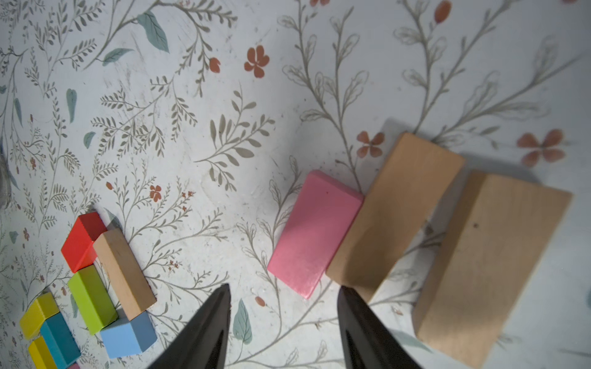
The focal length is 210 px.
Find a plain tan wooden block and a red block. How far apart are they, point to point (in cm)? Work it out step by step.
Plain tan wooden block: at (508, 214), depth ≈ 7.7 cm
Red block: at (78, 252), depth ≈ 20.4 cm
Offset across the image ≈ 29.3 cm
Depth offset = 20.4 - 7.7 = 12.7 cm
Total distance = √(offset across the image² + depth offset²) = √(29.3² + 12.7²) = 31.9 cm
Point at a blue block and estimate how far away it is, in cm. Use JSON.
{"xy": [62, 346], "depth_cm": 25.8}
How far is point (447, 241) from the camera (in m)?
0.09
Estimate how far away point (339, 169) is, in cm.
11.3
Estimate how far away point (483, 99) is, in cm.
8.6
